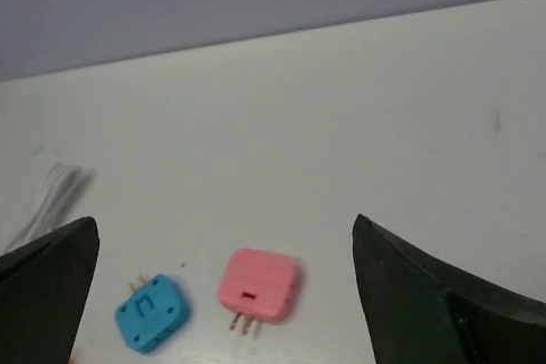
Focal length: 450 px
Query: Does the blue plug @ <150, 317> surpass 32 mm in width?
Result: yes
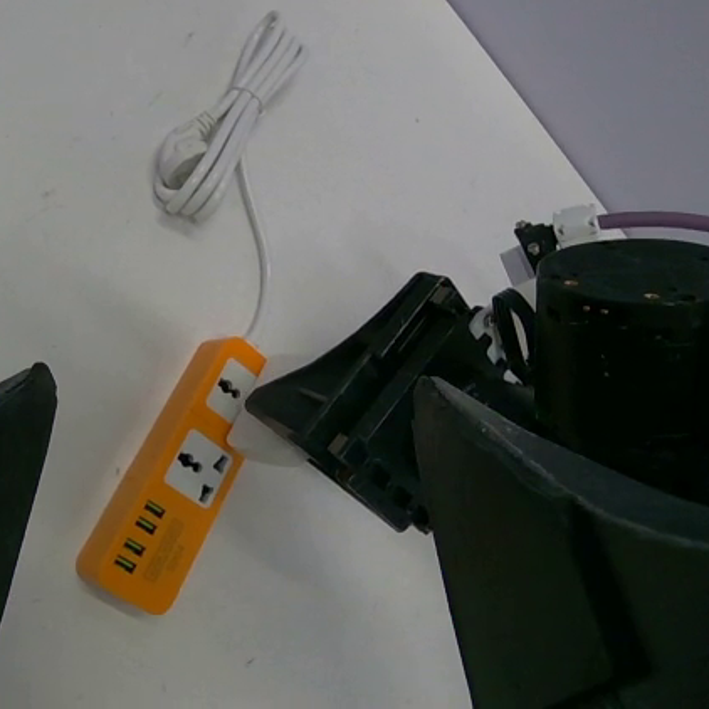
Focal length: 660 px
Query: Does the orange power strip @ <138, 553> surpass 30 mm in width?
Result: yes
